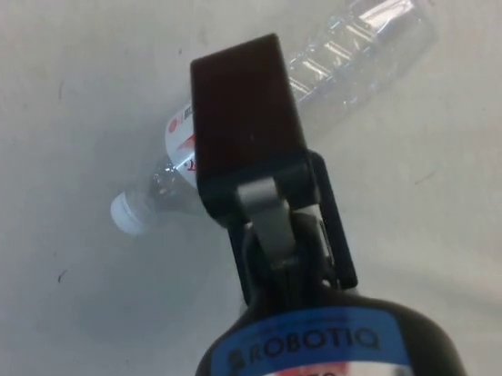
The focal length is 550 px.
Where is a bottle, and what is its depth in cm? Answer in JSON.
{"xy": [371, 40], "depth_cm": 28.2}
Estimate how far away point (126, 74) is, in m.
0.353
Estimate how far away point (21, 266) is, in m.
0.459
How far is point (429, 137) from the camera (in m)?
0.386
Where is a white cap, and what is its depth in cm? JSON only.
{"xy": [129, 222], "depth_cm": 37.3}
